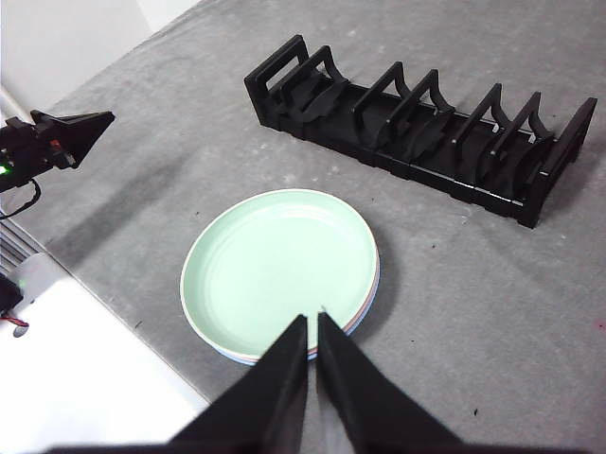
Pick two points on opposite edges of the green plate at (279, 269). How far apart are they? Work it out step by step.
Real span ≈ 20.3 cm
Edge pixels: (180, 288), (379, 263)
Apparent span = √((379 - 180)² + (288 - 263)²) = 201 px
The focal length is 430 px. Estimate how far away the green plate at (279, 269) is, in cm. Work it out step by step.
Depth = focal length · real span / apparent span = 430 · 20.3 / 201 = 43.4 cm
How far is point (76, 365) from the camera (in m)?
0.455
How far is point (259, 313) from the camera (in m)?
0.432
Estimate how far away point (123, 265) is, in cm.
52.9
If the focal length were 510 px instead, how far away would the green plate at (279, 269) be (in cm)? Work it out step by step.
Depth = focal length · real span / apparent span = 510 · 20.3 / 201 = 51.5 cm
